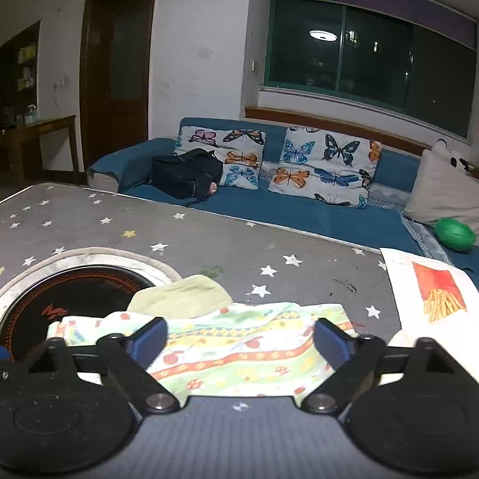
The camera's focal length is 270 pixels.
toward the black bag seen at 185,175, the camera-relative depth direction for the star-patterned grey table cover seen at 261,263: farther
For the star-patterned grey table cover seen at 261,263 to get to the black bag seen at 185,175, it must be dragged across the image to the left.
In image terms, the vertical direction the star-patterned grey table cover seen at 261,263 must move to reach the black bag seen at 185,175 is up.
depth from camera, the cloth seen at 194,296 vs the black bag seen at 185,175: closer
